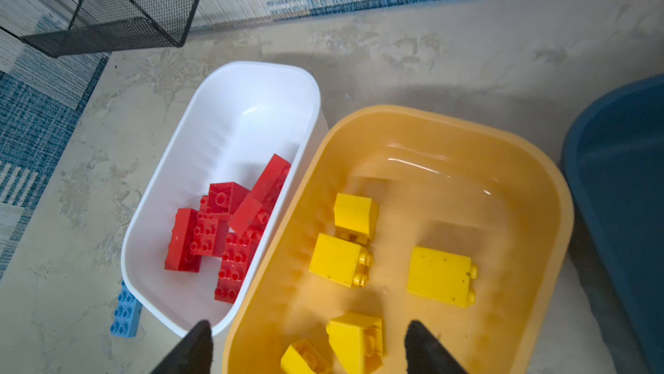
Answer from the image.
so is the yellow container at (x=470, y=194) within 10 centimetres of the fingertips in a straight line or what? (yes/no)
no
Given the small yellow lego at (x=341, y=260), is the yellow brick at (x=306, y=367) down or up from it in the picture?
down
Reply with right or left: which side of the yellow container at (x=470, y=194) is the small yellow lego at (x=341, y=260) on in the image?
left
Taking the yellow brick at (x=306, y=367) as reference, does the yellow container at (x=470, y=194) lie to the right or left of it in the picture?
right
